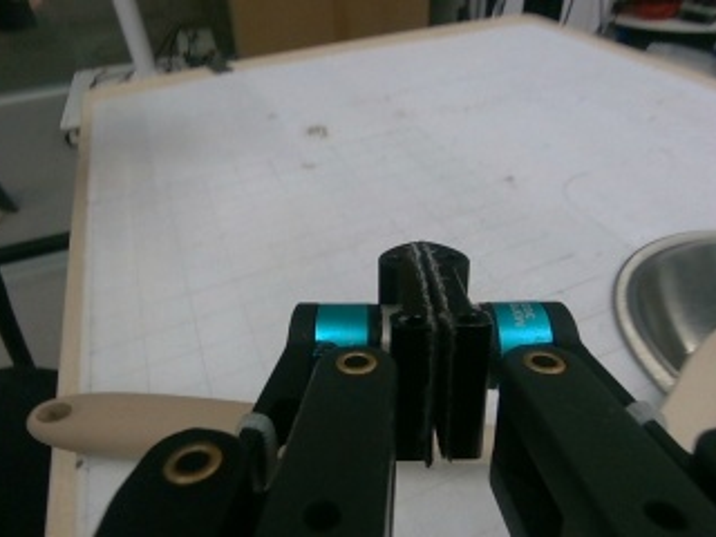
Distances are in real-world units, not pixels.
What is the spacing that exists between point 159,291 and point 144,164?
151 mm

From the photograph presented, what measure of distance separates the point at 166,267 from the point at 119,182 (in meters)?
0.116

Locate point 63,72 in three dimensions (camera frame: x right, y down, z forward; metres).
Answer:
(-1.423, -0.948, 2.368)

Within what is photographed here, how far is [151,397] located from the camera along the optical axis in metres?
0.184

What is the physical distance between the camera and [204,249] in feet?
0.906

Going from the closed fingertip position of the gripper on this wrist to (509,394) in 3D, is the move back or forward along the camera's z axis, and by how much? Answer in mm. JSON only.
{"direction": "back", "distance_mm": 49}

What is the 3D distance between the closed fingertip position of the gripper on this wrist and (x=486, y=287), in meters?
0.137

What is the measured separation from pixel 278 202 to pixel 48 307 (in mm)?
1138

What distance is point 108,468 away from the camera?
0.179 m

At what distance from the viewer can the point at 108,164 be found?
0.364 metres

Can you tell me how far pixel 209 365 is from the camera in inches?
8.36

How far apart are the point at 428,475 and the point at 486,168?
22.0 cm

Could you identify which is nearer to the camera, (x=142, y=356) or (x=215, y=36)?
(x=142, y=356)

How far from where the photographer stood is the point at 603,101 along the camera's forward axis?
40.3 cm

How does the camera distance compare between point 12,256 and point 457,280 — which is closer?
point 457,280

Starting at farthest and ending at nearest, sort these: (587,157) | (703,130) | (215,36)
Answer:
(215,36)
(703,130)
(587,157)

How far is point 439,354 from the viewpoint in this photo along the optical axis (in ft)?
0.238

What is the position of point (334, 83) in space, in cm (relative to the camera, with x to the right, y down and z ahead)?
(-2.2, -17.7, 46.7)

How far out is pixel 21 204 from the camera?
5.205ft

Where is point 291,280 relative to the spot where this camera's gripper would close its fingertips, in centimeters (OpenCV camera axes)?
(-4.5, 0.0, 13.9)

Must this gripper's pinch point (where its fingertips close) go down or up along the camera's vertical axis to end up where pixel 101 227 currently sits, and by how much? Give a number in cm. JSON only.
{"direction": "up", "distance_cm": 3.2}

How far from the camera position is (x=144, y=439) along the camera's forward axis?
17.4 centimetres

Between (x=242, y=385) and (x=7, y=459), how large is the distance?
0.183 m

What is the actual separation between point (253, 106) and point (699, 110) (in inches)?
14.54

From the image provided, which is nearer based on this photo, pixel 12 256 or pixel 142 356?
pixel 142 356

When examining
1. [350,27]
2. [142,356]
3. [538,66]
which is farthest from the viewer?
[350,27]

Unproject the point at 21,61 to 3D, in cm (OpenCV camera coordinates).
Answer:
(-159.4, -98.1, 232.3)
